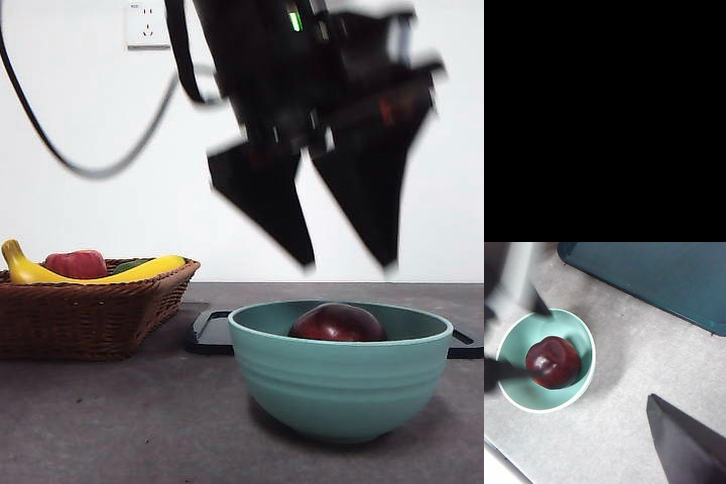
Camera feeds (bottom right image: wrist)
Aiming the tool tip at the tray located at [676, 250] without moving forward requires 14 centimeters right and 3 centimeters up.
In the left-right direction, the bowl located at [515, 394] is displaced from the claw by 6 centimeters left.
To be level with the tray located at [676, 250], the gripper must still advance 28 centimeters.
In the photo, the plum located at [553, 362] is found to the left of the gripper.
